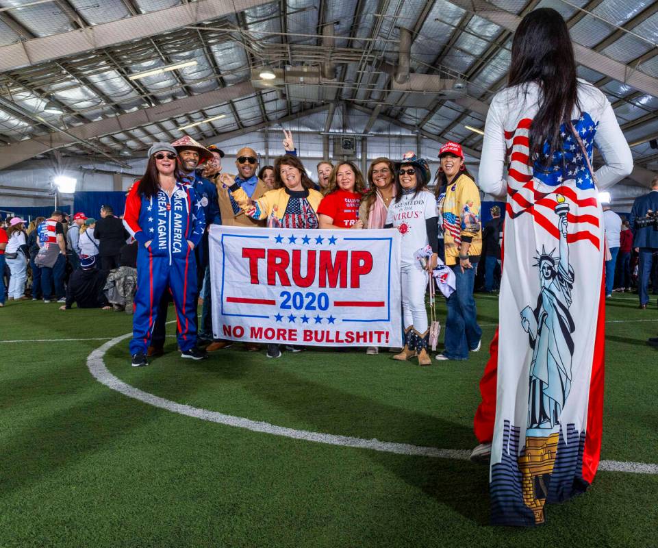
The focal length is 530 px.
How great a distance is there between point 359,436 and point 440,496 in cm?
69

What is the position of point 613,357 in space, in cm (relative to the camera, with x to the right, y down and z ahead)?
(254, 74, 469)

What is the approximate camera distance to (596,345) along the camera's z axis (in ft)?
5.97

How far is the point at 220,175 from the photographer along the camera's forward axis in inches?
201

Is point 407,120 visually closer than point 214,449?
No

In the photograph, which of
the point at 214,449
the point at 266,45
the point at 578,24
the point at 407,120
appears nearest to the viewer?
the point at 214,449

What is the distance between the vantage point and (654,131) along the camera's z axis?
18.5 m

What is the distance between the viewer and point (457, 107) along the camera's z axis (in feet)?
72.7

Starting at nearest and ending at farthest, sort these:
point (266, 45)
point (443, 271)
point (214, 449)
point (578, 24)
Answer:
point (214, 449) < point (443, 271) < point (578, 24) < point (266, 45)

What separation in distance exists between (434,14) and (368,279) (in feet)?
44.2

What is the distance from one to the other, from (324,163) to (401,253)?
5.78 feet

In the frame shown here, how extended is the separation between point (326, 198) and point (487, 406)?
3.12 metres

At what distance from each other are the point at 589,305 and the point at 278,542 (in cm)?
127

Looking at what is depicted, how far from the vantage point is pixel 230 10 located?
488 inches

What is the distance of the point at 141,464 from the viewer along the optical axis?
87.9 inches

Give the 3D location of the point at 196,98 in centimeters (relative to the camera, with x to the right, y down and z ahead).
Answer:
(-495, -655, 1966)

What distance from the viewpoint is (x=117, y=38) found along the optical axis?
483 inches

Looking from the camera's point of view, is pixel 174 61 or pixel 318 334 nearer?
pixel 318 334

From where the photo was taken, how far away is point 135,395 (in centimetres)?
332

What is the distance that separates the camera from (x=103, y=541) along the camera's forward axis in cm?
164

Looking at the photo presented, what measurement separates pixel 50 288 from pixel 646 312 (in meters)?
10.9

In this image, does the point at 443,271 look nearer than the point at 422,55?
Yes

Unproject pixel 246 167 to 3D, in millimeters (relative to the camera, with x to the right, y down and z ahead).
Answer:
(-833, -1071, 5281)
